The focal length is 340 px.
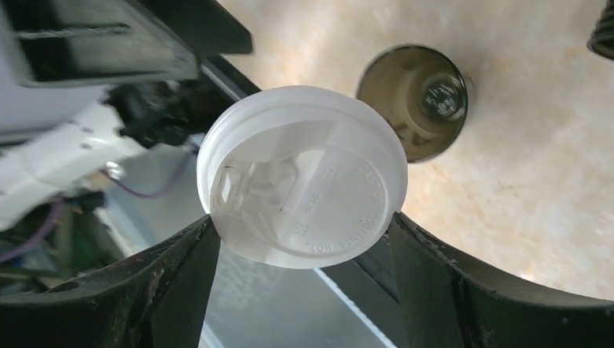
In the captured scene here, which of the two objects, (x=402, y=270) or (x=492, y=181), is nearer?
(x=402, y=270)

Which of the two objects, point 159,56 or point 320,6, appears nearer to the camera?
point 159,56

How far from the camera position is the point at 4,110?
0.598 meters

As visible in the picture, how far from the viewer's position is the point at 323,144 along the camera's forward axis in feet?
0.418

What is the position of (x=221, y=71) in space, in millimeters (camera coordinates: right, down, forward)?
(-128, -153, 512)

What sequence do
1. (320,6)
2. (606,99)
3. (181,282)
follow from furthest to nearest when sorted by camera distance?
(320,6) > (606,99) > (181,282)

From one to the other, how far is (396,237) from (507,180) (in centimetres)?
23.4

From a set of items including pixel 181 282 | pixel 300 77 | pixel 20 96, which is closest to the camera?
pixel 181 282

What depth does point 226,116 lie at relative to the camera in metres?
0.132

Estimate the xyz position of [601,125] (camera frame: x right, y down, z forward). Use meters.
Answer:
(0.232, -0.038, 0.260)

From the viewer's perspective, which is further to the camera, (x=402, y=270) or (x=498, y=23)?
(x=498, y=23)

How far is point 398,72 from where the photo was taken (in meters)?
0.287

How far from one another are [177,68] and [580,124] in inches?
11.88

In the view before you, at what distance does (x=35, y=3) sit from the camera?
15.6cm

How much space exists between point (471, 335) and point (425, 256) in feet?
0.097

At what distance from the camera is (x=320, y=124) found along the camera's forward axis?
0.401 feet

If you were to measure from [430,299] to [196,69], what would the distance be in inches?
5.43

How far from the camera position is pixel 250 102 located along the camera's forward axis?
0.422 ft

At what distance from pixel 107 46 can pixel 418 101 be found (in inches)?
10.56

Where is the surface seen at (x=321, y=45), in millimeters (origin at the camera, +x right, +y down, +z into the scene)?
(17, -149, 396)

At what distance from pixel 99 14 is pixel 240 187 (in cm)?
10.4

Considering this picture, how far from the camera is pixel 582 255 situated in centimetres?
28.7

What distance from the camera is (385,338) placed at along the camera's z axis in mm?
431
